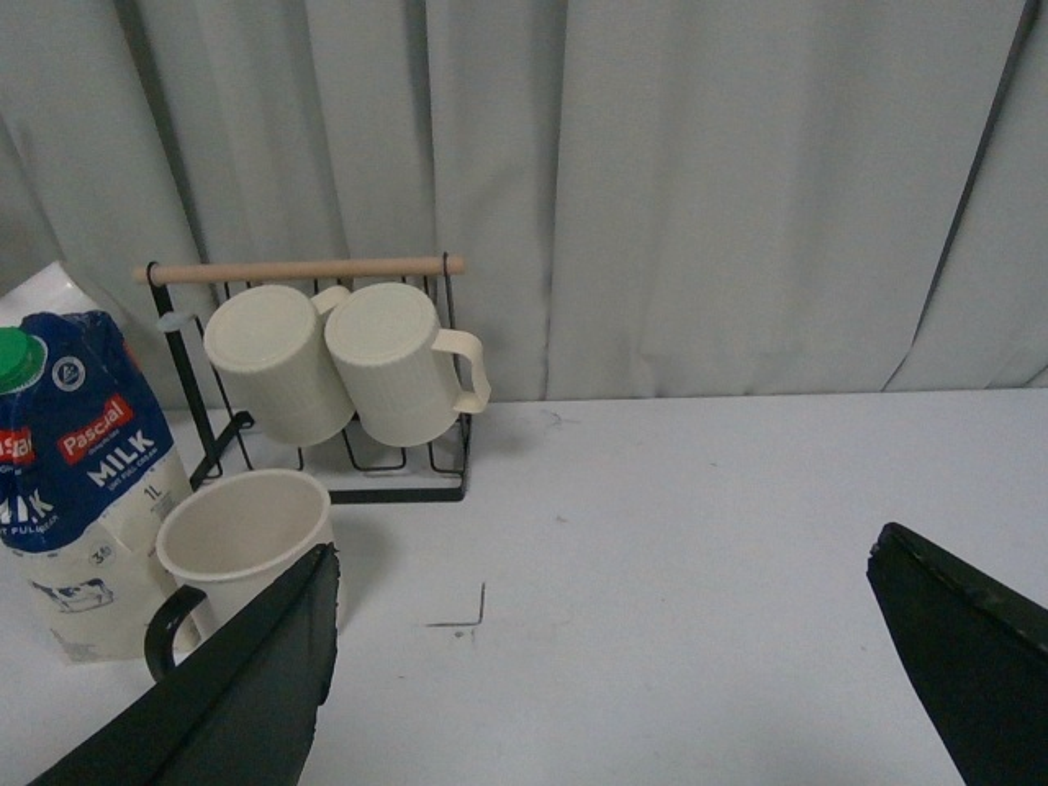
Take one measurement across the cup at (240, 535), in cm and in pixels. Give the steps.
Real size ≈ 9.4 cm
Opposite edges: (178, 582), (315, 479)
Apparent size = √((315 - 178)² + (582 - 479)²) = 171 px
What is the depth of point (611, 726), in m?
0.35
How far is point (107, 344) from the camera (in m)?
0.34
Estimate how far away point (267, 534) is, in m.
0.43
